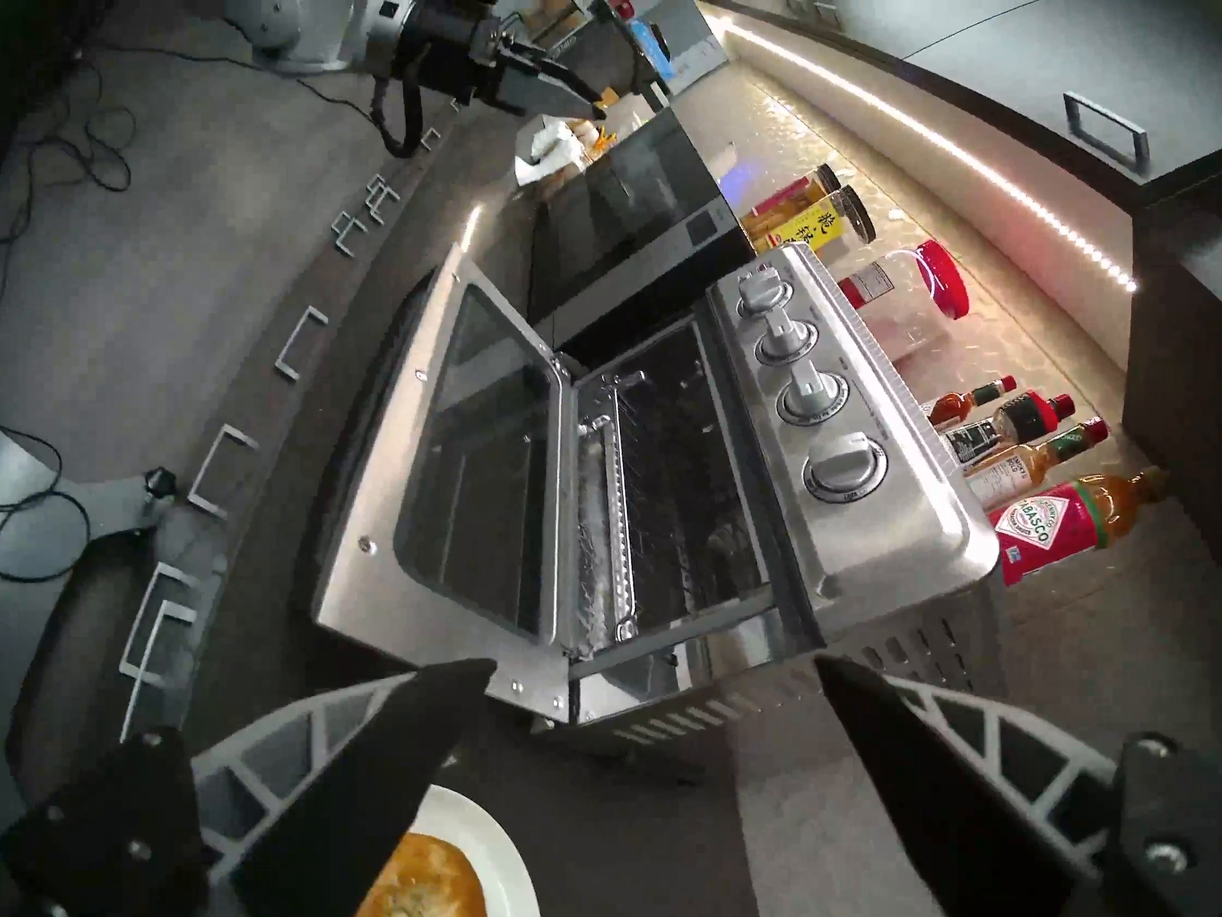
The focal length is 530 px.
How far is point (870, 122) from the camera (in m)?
0.982
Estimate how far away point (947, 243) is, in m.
0.847
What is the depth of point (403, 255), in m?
0.524
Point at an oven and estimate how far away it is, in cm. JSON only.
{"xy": [649, 530], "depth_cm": 44.0}
